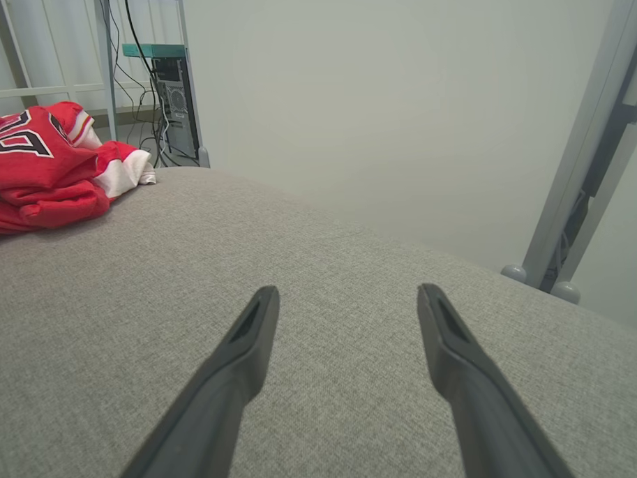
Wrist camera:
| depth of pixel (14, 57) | 79.6 inches. |
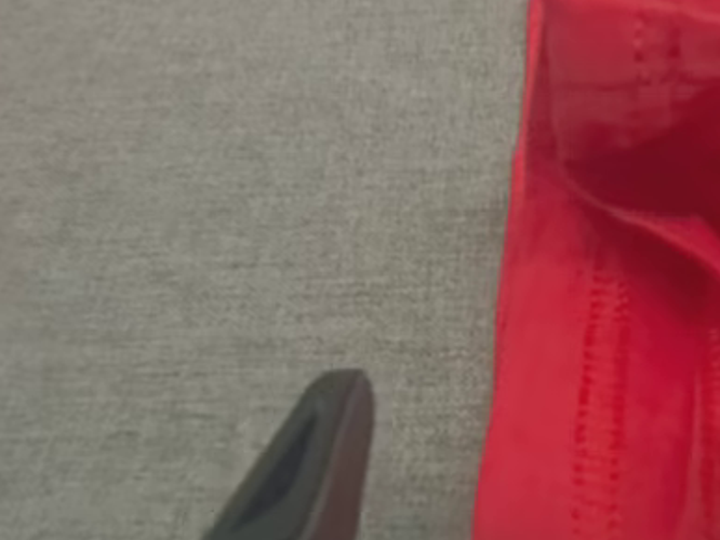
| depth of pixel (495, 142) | 6.4 inches. |
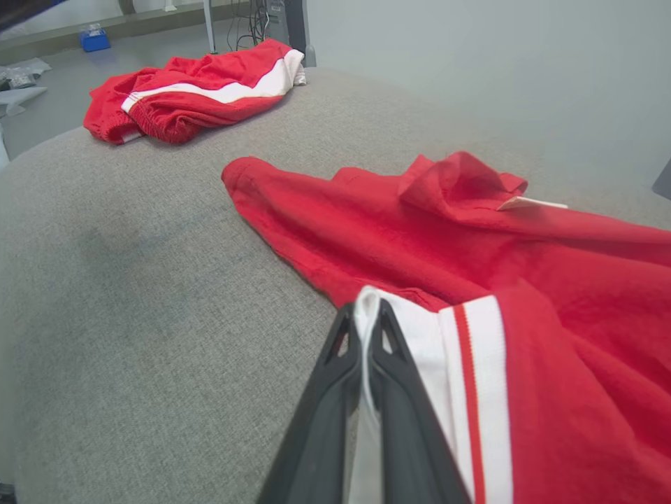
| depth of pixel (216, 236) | 9.4 inches. |
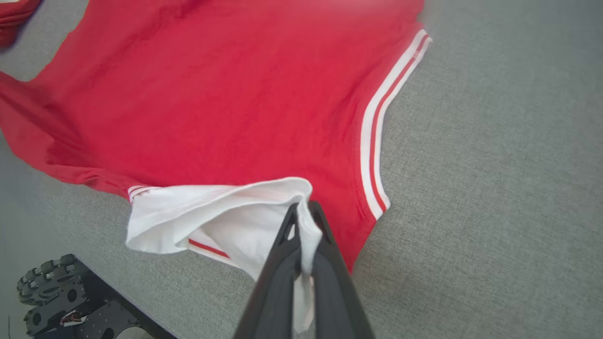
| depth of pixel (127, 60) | 9.7 inches. |
